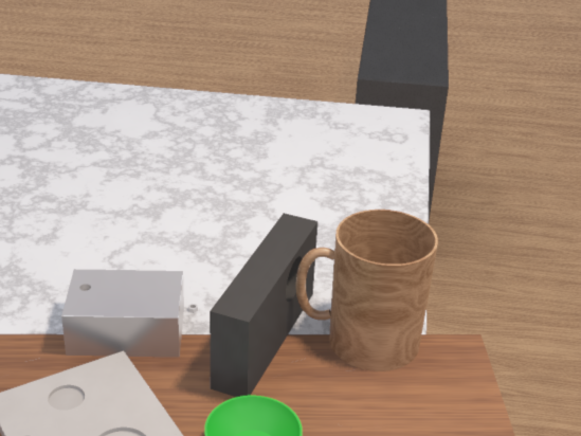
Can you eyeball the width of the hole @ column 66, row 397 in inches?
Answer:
1.4 inches
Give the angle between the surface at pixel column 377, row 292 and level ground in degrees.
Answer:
89 deg
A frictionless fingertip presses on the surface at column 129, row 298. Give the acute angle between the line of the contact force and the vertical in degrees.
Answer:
0 deg
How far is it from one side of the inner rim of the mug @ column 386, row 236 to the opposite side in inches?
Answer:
3.7 inches
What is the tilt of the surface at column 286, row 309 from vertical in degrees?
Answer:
0 deg
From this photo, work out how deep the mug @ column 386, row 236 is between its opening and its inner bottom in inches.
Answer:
5.1 inches
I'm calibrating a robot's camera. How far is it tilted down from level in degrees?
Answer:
33 deg
